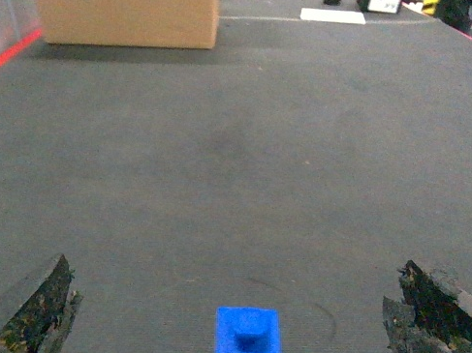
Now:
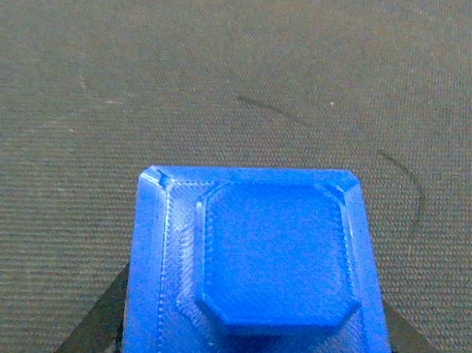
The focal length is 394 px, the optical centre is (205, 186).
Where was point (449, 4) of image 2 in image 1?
[352, 228]
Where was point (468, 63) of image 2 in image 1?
[360, 260]
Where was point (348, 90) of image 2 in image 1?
[300, 274]
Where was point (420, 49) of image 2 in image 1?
[336, 253]
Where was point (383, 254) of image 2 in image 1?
[317, 351]
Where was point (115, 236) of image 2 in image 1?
[199, 341]
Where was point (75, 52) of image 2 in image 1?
[170, 256]
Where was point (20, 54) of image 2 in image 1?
[145, 257]
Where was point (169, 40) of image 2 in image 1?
[214, 249]
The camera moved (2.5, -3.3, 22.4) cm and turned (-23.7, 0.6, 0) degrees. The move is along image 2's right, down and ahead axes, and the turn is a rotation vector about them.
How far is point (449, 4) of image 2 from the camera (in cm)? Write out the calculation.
In image 1: (352, 228)
Lens distortion: small
Corrected for the turn = (352, 228) rotated by (23.7, -0.6, 0) degrees = (353, 61)
Parallax in x = 353 − 449 = -96 px
Pixels from centre = 353 − 205 = 148 px
Depth = (focal length × move right − pixels from centre × move ahead) / parallax = (394 × 2.5 − 148 × 22.4) / (-96) = (985 − 3315.2) / (-96) = -2330.2 / (-96) = 24.3 cm
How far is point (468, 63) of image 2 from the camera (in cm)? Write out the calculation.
In image 1: (360, 260)
Lens distortion: small
Corrected for the turn = (360, 260) rotated by (23.7, -0.6, 0) degrees = (357, 95)
Parallax in x = 357 − 468 = -111 px
Pixels from centre = 357 − 205 = 152 px
Depth = (focal length × move right − pixels from centre × move ahead) / parallax = (394 × 2.5 − 152 × 22.4) / (-111) = (985 − 3404.8) / (-111) = -2419.8 / (-111) = 21.8 cm
